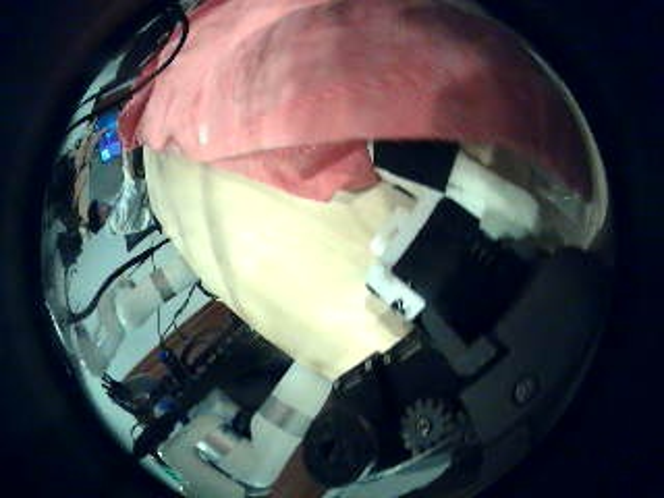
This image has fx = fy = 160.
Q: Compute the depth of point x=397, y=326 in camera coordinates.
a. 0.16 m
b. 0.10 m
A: b
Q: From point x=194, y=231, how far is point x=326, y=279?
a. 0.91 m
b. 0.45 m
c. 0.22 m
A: c
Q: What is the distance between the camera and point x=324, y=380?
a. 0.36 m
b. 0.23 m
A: b
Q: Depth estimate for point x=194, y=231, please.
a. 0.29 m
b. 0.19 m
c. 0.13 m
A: b
